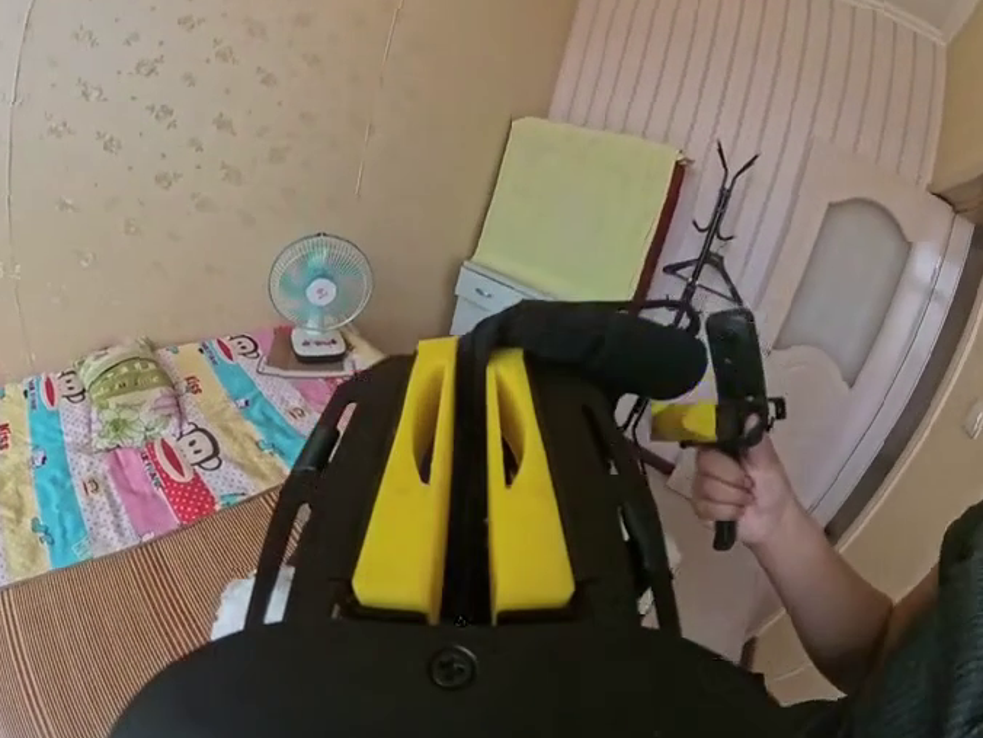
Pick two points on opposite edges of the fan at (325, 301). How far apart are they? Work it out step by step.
True span ≈ 32.0 cm
Endpoints: (269, 278), (358, 315)
Span in the image = √((358 - 269)² + (315 - 278)²) = 96 px
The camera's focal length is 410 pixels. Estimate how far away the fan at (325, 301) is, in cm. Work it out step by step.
Depth = focal length · true span / span in the image = 410 · 32.0 / 96 = 136.7 cm
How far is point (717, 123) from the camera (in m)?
1.630
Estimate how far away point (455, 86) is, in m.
1.618
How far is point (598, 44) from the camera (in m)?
1.859
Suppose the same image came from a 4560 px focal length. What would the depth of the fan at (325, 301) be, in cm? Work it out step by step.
Depth = focal length · true span / span in the image = 4560 · 32.0 / 96 = 1520.0 cm
